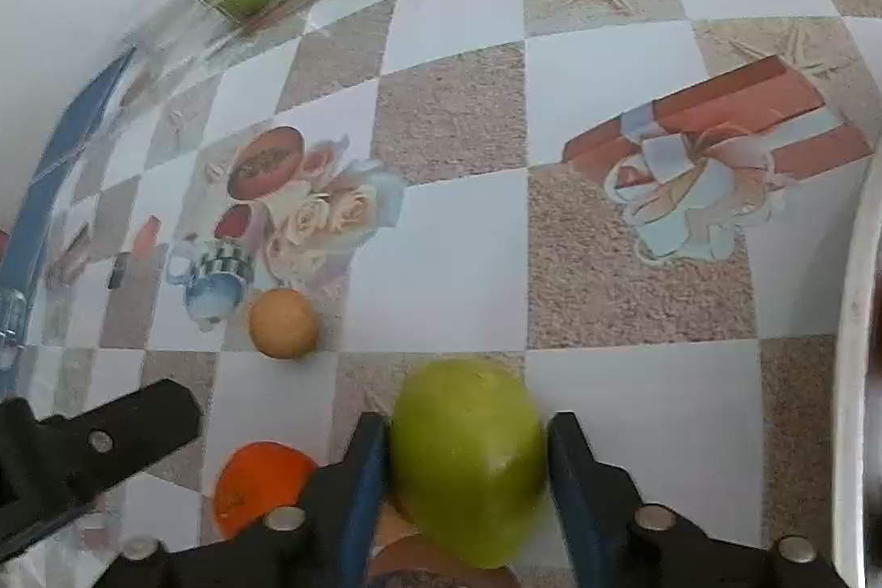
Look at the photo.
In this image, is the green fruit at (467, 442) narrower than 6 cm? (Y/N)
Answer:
Y
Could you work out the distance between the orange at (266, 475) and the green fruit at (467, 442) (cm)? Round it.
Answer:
about 7 cm
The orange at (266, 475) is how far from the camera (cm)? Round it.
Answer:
about 13 cm
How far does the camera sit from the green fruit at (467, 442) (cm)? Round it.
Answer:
about 10 cm
